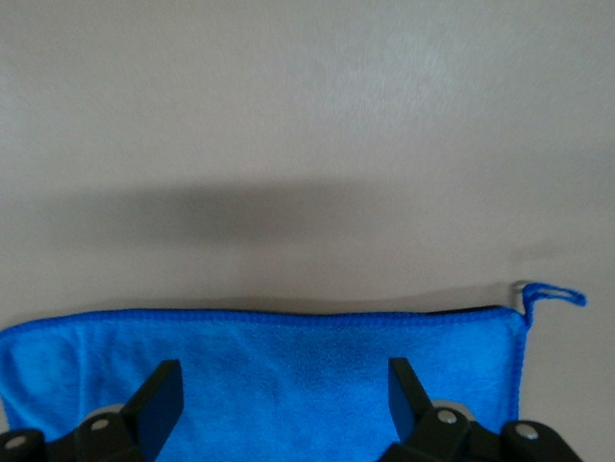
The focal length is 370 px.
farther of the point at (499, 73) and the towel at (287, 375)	The towel at (287, 375)
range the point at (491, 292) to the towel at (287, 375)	0.12 m
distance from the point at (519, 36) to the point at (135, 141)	0.18 m
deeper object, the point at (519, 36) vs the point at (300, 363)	The point at (300, 363)
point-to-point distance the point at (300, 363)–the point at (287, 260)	0.06 m
